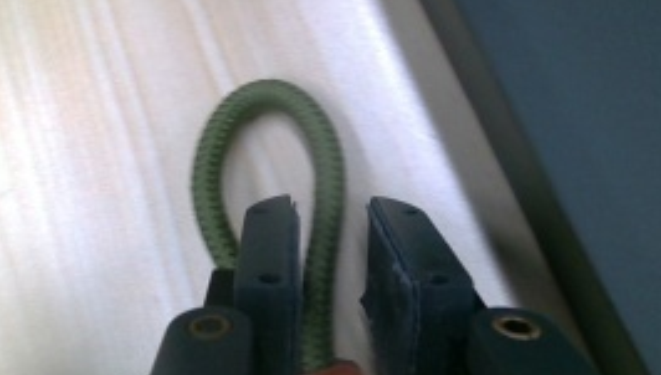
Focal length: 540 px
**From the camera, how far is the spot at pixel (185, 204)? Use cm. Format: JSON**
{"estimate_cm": 12.6}

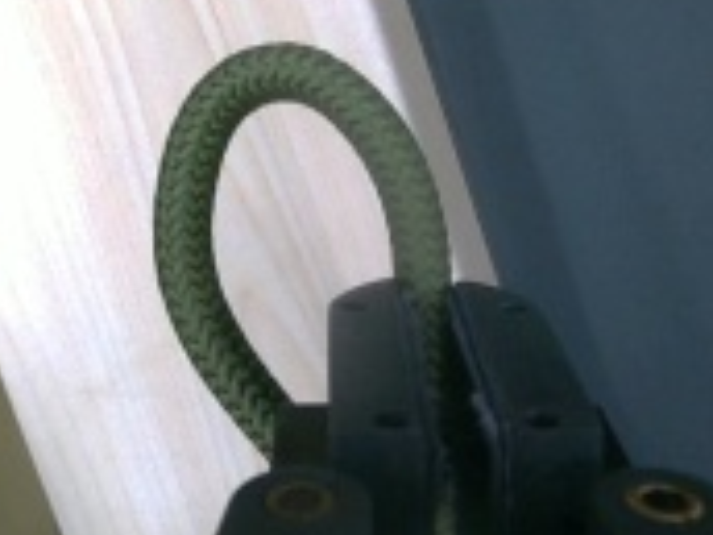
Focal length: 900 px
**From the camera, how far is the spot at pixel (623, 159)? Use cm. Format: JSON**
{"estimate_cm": 21.4}

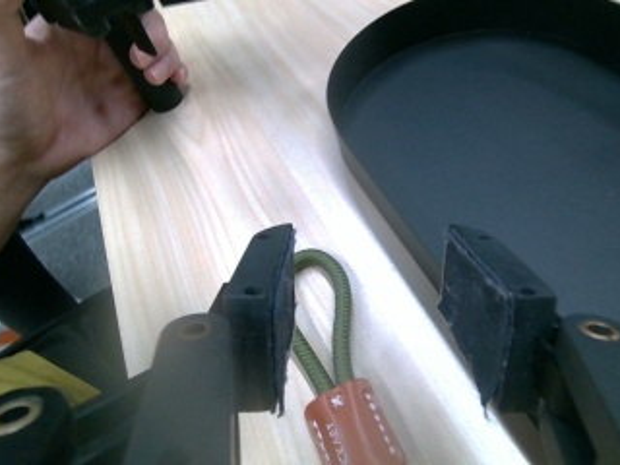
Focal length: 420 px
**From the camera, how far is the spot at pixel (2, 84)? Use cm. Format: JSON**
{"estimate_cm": 22.7}

